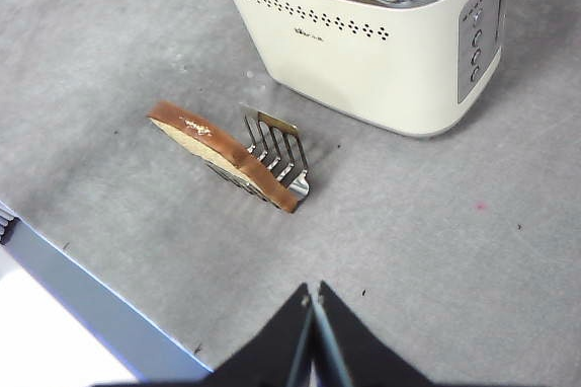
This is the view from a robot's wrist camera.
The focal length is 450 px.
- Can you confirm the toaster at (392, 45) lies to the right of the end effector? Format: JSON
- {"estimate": true}
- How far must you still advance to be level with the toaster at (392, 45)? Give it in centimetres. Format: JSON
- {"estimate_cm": 27.3}
